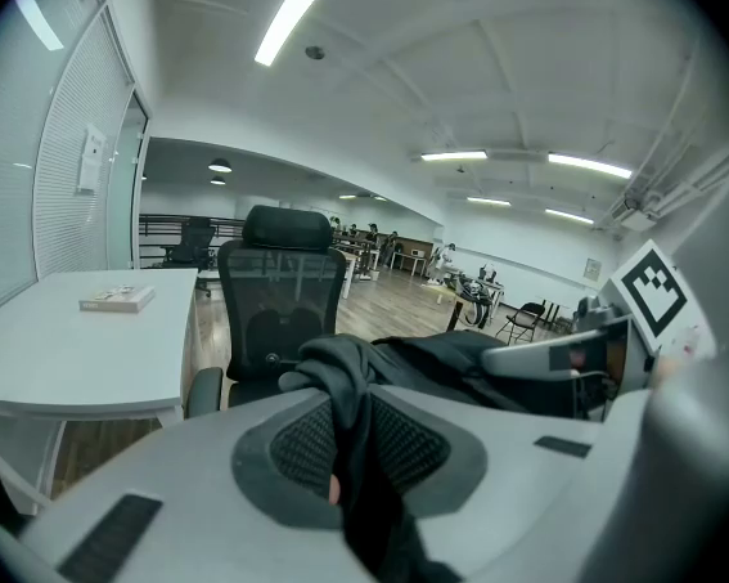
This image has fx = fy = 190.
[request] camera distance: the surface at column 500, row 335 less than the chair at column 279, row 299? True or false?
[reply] False.
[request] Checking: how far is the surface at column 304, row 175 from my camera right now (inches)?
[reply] 157.8in.
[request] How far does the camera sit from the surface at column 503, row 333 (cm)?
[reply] 297.1cm.
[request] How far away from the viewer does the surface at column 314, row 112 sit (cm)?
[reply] 239.6cm.
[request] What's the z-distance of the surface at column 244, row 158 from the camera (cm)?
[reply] 312.6cm.
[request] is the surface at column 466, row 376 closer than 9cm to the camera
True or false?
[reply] False.
